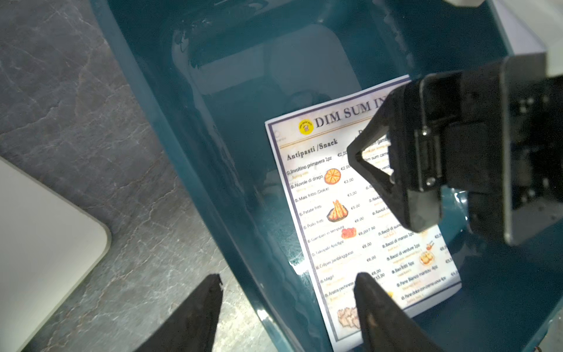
Aligning with the dark teal tray located at (225, 64). Lateral correction? Vertical correction? [cm] A rough figure will do.
Answer: left by 5; up by 9
how far is the hand from the menu located at (352, 236) at the finger tips
[cm] A rough figure will do. Number only.
Answer: 11
What is the depth gap between the gripper fingertips and the dark teal tray located at (225, 64), along the approach direction only? [cm] A rough figure will do. Number only.
Answer: 13
